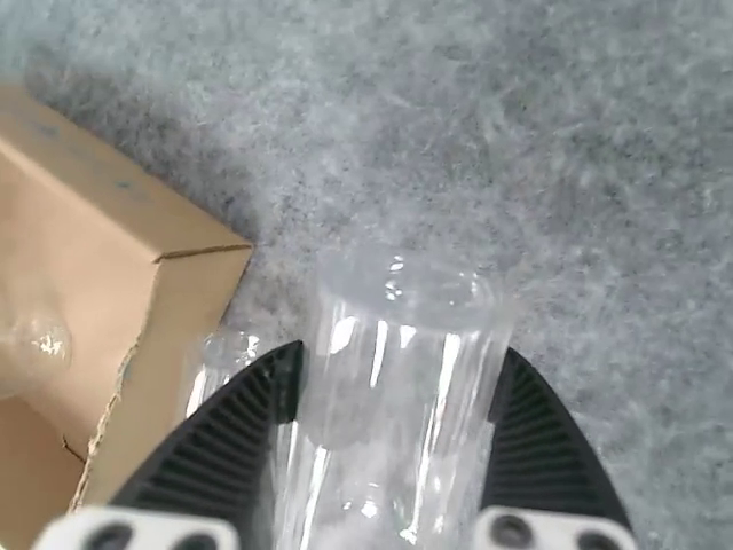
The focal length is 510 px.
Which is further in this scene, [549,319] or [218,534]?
[549,319]

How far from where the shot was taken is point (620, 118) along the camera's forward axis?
0.524ft

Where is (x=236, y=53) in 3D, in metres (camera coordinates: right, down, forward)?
(-0.057, -0.089, 0.208)

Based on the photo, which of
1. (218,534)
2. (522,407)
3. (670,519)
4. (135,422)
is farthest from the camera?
(135,422)

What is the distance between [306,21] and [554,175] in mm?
110

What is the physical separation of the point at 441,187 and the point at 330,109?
53mm

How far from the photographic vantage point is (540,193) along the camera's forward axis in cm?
17.0

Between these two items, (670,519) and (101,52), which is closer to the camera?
(670,519)

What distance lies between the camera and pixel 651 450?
16.4 centimetres

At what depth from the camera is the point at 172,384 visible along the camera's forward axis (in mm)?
208

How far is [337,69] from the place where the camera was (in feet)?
0.633

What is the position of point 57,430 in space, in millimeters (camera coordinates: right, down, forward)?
(-160, 77, 259)

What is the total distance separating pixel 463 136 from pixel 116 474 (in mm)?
186

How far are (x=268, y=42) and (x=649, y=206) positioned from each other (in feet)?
0.494

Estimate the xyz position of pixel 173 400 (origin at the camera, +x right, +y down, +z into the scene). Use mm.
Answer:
(-85, 52, 216)

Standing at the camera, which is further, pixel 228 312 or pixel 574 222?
pixel 228 312

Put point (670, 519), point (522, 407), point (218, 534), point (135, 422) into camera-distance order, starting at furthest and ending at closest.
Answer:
point (135, 422)
point (670, 519)
point (522, 407)
point (218, 534)

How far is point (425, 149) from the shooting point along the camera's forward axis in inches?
7.20

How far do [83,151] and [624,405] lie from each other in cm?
22.8

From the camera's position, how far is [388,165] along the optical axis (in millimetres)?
188

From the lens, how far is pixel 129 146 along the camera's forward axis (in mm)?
231

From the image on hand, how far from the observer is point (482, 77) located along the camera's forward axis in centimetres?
17.4
